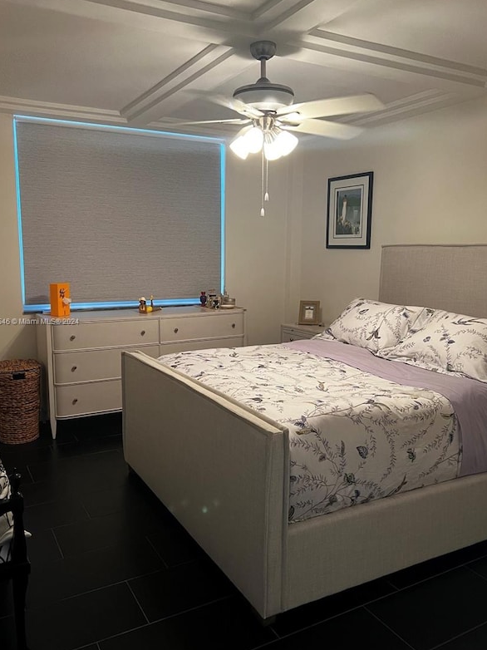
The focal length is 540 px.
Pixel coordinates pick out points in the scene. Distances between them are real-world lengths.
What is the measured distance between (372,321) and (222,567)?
1.97 meters

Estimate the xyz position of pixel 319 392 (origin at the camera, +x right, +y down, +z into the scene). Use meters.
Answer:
(0.36, 0.32, 2.57)

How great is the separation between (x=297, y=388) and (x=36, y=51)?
2210 mm

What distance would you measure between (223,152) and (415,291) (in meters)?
2.17

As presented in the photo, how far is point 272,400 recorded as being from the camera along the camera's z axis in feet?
7.95

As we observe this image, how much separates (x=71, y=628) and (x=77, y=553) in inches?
20.1

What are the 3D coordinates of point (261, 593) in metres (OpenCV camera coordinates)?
(0.07, 1.00, 1.99)

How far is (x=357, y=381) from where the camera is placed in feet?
9.11

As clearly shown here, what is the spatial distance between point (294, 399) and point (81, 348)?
6.99 feet

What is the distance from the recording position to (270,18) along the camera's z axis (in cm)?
231

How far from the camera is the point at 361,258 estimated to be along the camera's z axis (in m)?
4.53

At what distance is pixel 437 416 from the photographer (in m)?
2.41

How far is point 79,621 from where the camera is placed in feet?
6.85

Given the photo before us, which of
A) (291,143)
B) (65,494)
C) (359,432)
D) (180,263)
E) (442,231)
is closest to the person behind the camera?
(359,432)

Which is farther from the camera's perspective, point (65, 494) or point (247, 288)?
point (247, 288)

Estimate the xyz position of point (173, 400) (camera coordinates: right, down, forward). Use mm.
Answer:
(-355, 380, 2701)

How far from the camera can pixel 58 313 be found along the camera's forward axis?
403 cm

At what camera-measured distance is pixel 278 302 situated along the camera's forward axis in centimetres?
532

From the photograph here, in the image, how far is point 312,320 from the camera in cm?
496

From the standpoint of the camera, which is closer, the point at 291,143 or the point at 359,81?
the point at 291,143

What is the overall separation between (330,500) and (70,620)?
112 cm

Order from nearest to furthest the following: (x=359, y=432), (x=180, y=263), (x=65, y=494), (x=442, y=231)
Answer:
(x=359, y=432), (x=65, y=494), (x=442, y=231), (x=180, y=263)
